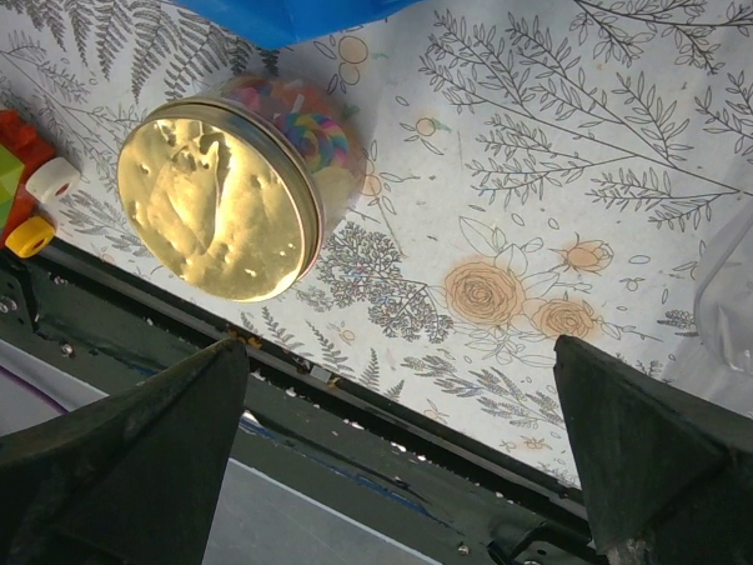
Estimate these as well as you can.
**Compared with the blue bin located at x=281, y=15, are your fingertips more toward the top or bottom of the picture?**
The fingertips are nearer the bottom of the picture than the blue bin located at x=281, y=15.

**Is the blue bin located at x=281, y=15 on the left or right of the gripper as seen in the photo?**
It's left for the blue bin located at x=281, y=15.

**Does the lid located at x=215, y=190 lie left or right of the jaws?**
From what I can see, left.

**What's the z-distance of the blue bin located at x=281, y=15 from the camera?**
About 16.0 centimetres.

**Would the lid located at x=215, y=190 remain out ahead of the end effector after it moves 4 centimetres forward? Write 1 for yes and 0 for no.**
1

